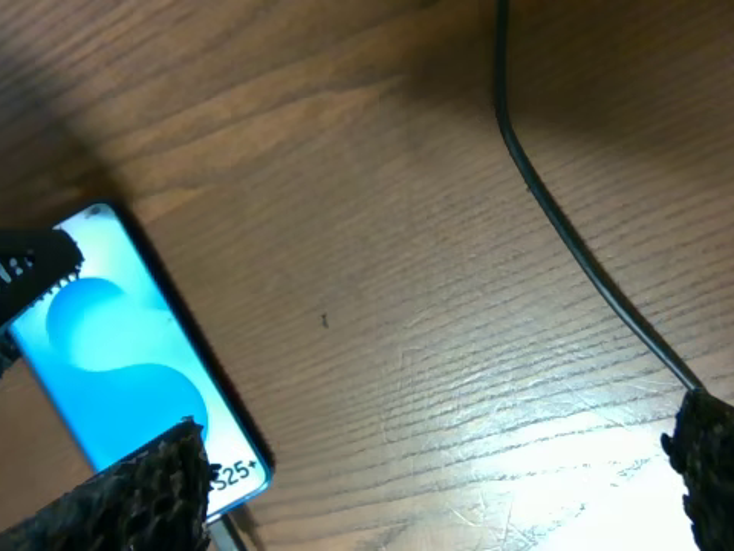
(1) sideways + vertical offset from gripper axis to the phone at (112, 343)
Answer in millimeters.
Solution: Left by 150 millimeters, then down by 59 millimeters
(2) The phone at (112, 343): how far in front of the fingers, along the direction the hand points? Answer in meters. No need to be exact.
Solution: ~0.13 meters
